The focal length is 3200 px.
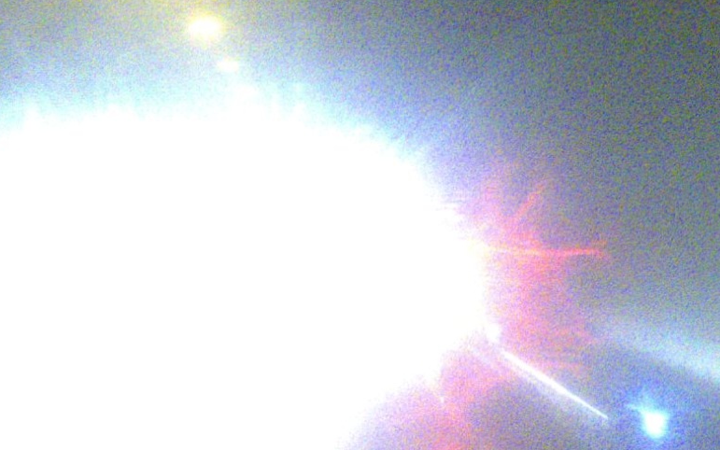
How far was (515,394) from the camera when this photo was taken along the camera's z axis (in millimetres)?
27522

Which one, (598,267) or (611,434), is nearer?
(611,434)

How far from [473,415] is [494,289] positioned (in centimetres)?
110

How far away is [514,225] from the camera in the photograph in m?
27.5

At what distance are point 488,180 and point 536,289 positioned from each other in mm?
1034

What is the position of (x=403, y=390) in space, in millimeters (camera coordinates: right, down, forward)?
(376, 1420, 27521)

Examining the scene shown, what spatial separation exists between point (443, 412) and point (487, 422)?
0.39m

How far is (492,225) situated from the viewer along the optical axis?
27.5 metres

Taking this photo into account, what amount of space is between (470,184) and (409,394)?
188 cm

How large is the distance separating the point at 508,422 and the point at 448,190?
6.71 feet

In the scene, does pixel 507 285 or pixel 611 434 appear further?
pixel 507 285

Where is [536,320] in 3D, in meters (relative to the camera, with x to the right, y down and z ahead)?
(1.52, 0.82, 27.61)

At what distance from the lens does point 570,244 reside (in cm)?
2758

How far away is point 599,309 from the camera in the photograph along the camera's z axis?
27.4m

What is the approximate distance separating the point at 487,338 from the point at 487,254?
0.73 m

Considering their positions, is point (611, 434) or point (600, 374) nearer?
point (611, 434)

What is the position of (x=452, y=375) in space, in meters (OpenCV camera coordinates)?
(0.80, 1.29, 27.51)

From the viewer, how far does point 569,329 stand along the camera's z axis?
2767cm

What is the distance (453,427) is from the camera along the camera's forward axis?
27587 millimetres

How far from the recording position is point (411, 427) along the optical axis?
1083 inches

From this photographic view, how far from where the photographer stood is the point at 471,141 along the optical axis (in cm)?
2766
